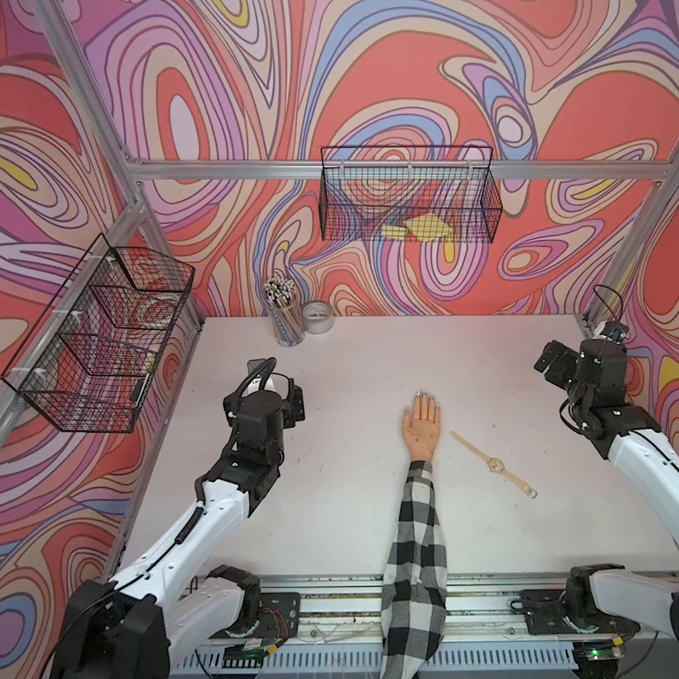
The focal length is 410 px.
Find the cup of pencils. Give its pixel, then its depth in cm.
(284, 302), 104.1 cm
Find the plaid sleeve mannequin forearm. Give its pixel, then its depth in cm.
(415, 584), 74.6 cm
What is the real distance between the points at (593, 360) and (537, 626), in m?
0.489
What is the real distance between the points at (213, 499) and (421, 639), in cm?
42.0
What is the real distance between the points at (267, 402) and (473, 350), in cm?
69.7
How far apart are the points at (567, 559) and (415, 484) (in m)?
0.329
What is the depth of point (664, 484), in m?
0.491
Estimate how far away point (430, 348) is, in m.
1.303
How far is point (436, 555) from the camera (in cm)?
79.8
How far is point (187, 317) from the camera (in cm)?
121.6
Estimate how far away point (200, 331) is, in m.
1.217
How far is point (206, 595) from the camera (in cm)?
58.9
